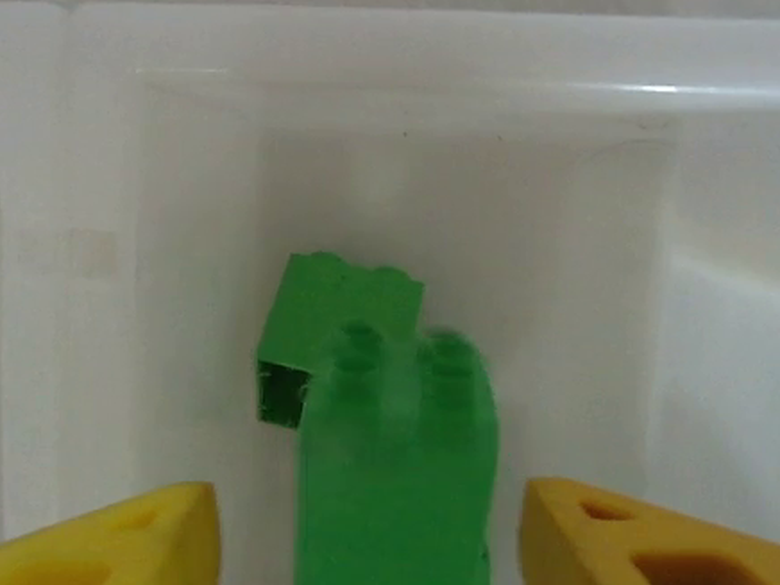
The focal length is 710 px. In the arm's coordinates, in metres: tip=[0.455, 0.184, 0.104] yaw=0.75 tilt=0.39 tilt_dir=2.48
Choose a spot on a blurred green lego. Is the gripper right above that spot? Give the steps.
Blurred green lego: pixel (398, 512)
Going straight down, the gripper lands at: (375, 463)
Offset right in the image: about 0.003 m
Offset up in the image: about -0.008 m
Image right, in the arm's axes = (cos(yaw), sin(yaw)) = (cos(0.75), sin(0.75)) = (0.732, 0.682)
Image up, in the arm's axes = (-sin(yaw), cos(yaw)) = (-0.682, 0.732)
Move = offset right * image right + offset up * image up = 0.003 * (0.732, 0.682) + (-0.008) * (-0.682, 0.732) = (0.008, -0.004) m
Target = tip + move = (0.455, 0.184) + (0.008, -0.004) = (0.463, 0.180) m
Length of the move = sqrt(0.008^2 + (-0.004)^2) = 0.009 m
Lined up (within 0.02 m)? 0.009 < 0.02, so yes
